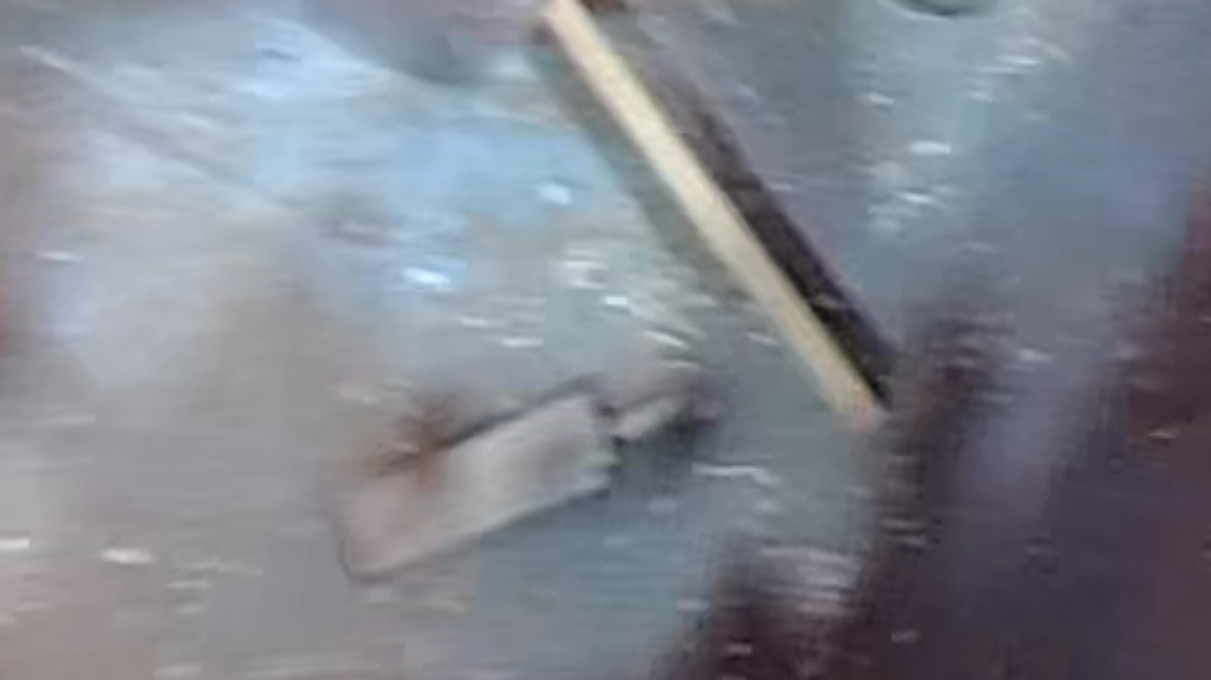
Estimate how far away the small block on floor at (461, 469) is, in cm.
65.1
